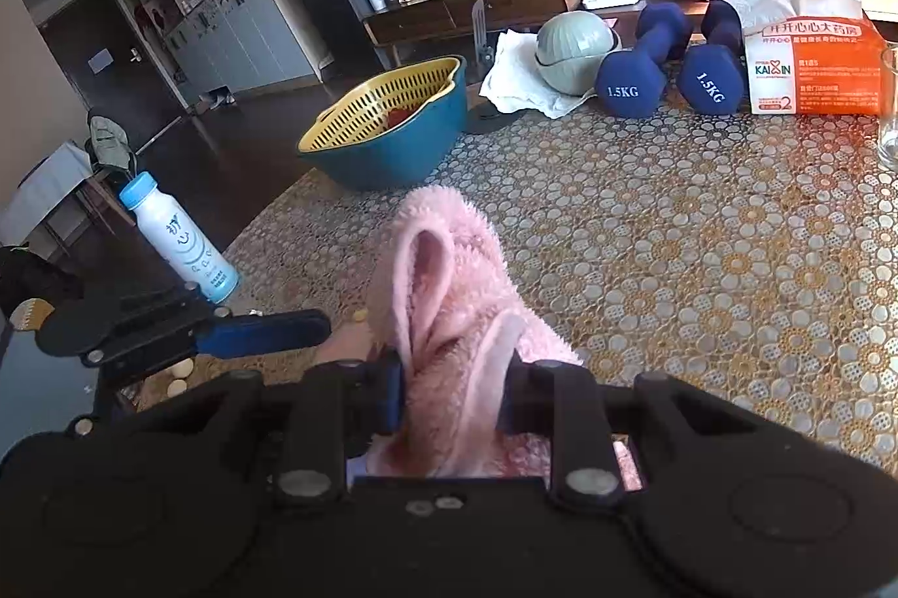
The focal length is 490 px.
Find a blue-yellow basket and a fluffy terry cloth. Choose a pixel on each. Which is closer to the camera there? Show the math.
Blue-yellow basket: pixel (349, 123), depth ≈ 55.8 cm
Fluffy terry cloth: pixel (444, 300), depth ≈ 11.2 cm
Depths: 11.2 < 55.8
Closer: fluffy terry cloth
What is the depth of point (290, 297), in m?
0.426
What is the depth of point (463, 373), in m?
0.101
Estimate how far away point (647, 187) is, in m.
0.344
